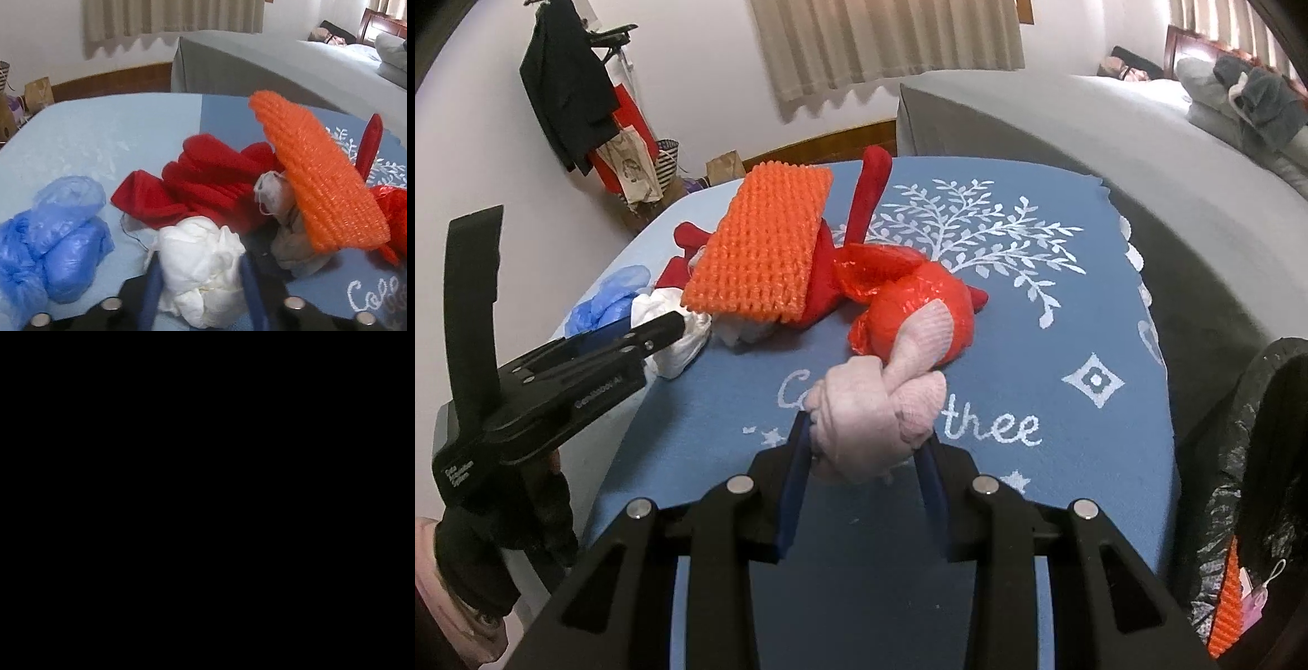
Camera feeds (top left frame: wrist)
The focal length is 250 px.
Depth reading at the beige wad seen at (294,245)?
12.5 centimeters.
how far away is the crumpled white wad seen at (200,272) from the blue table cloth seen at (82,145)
21.3 centimeters.
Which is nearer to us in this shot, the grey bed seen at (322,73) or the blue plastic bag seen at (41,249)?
The blue plastic bag.
